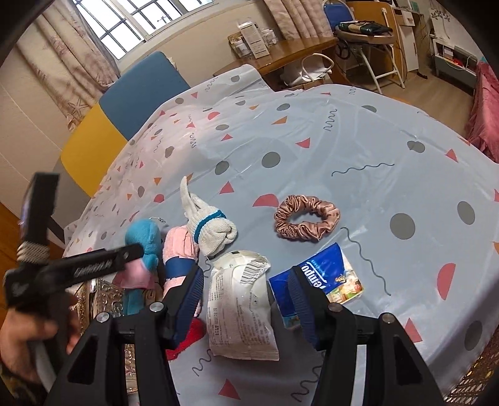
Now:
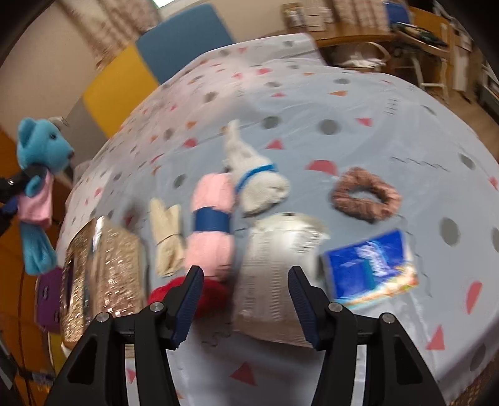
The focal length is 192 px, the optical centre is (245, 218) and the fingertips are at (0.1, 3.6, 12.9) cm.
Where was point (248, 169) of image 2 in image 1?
[200, 220]
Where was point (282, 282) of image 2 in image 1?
[236, 310]
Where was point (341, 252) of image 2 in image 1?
[282, 276]
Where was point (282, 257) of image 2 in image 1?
[234, 289]
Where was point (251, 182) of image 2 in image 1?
[203, 230]
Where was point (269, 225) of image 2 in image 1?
[224, 264]
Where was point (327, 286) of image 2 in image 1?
[276, 307]
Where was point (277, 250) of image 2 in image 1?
[230, 284]
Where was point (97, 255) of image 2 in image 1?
[95, 308]
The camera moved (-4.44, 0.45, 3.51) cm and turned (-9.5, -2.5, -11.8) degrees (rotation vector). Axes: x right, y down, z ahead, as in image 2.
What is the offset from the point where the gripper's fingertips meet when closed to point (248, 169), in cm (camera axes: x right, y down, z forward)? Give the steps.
Match in image 1: (200, 220)
Lens distortion: small
With the camera's turn undone = (200, 220) rotated by (9.5, 2.5, 11.8) degrees = (212, 180)
Disparity in x = 212 - 248 = -36 px
Pixels from centre = 212 - 245 = -33 px
Depth = (focal length * move right - pixels from centre * move ahead) / disparity = (192 * (-4.44) - (-33) * 3.51) / (-36) = (-852.48 - (-115.83)) / (-36) = -736.65 / (-36) = 20.5 cm
Right of the camera = (x - centre x) * depth / focal length = (248 - 245) * 20.5 / 192 = 0.3 cm
Down from the camera = (y - centre y) * depth / focal length = (169 - 218) * 20.5 / 192 = -5.2 cm
From the fingertips = (right, down, depth) - fingertips = (0.3, -5.2, 20.5) - (0.1, 3.6, 12.9) = (0.2, -8.8, 7.6) cm
Is that point where the fingertips would close? no
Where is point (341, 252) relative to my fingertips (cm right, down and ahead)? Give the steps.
Match in image 1: (282, 276)
Lens distortion: too large to triangulate
Depth ≈ 13.8 cm
Right of the camera ≈ 7.7 cm
Down from the camera ≈ 2.7 cm
From the fingertips = (right, down, depth) - fingertips = (7.7, 2.7, 13.8) - (0.1, 3.6, 12.9) = (7.6, -0.9, 0.9) cm
Is that point where the fingertips would close? no
